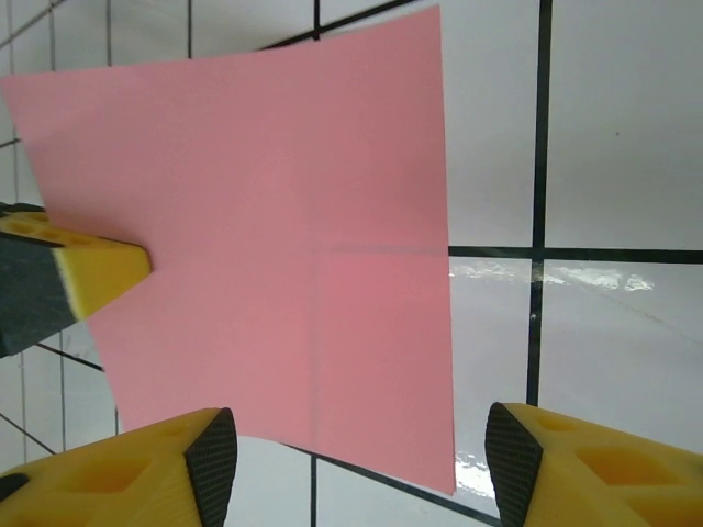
real distance pixel <455, 270> to pixel <135, 438>: 12.2 cm
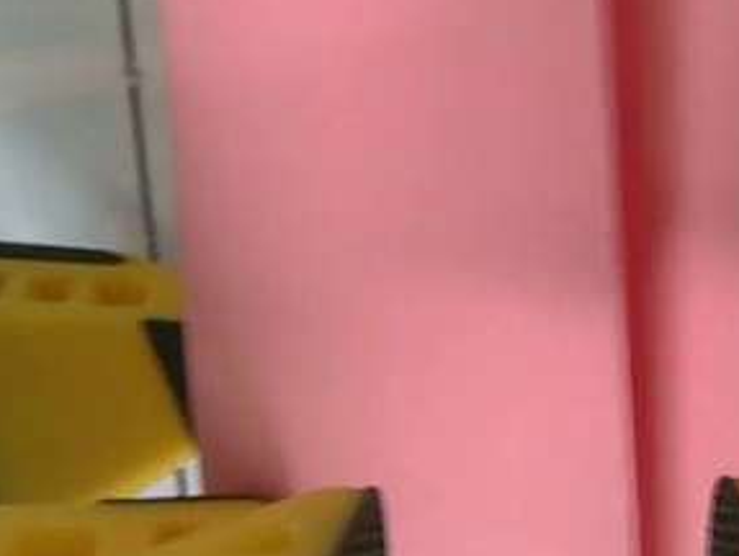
real distance pixel <645, 436> to pixel <462, 261>: 3.1 cm
